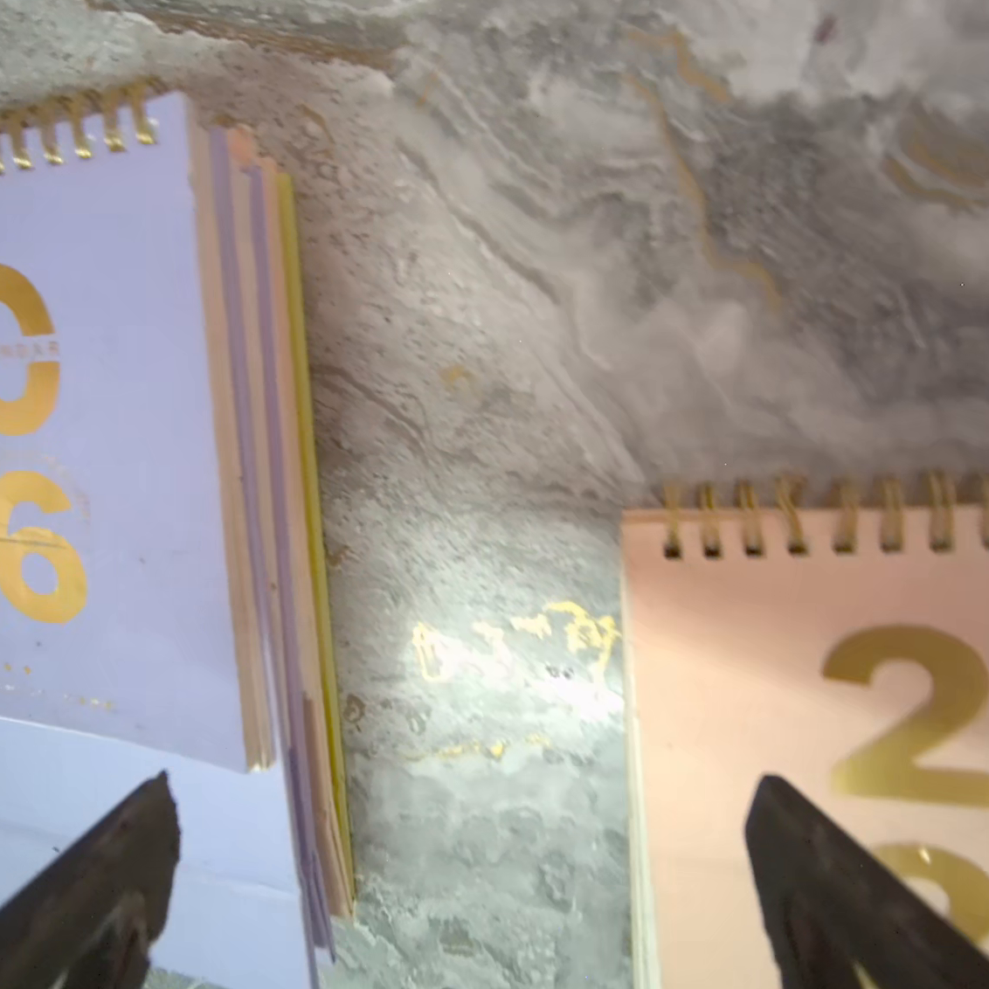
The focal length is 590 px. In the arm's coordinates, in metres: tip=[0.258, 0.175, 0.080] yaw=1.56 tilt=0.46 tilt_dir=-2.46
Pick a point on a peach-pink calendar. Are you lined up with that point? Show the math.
Peach-pink calendar: at (978, 734)
Going straight down, the gripper lands at: (534, 644)
Gap right in the picture ≈ 0.096 m
Gap up in the picture ≈ -0.002 m
Picture right, in the arm's axes = (cos(yaw), sin(yaw)) = (cos(1.56), sin(1.56)) = (0.011, 1.000)
Picture up, in the arm's axes = (-sin(yaw), cos(yaw)) = (-1.000, 0.011)
Move = gap right × picture right + gap up × picture up = 0.096 × (0.011, 1.000) + (-0.002) × (-1.000, 0.011) = (0.003, 0.096) m
New position = tip + move = (0.258, 0.175) + (0.003, 0.096) = (0.261, 0.271) m
Length of the move = √(0.003² + 0.096²) = 0.096 m
Lined up (within 0.02 m)? 0.096 ≥ 0.02, so no
